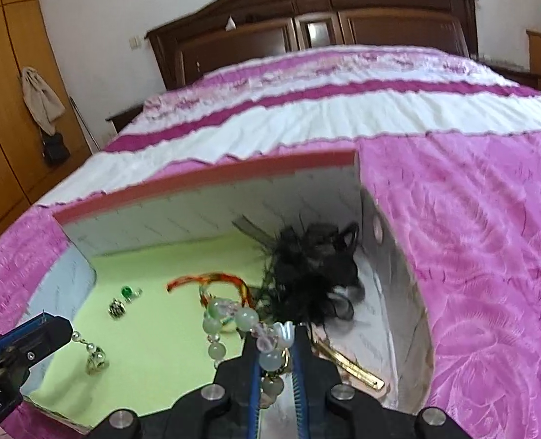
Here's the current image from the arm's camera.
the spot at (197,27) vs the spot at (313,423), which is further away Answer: The spot at (197,27)
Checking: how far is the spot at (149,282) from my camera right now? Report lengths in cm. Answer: 24.6 centimetres
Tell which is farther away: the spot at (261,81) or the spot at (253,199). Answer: The spot at (261,81)
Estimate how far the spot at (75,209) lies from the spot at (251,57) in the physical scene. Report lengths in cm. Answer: 162.0 centimetres
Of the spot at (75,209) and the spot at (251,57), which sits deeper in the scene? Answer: The spot at (251,57)
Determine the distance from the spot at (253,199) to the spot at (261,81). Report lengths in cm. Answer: 103.4 centimetres
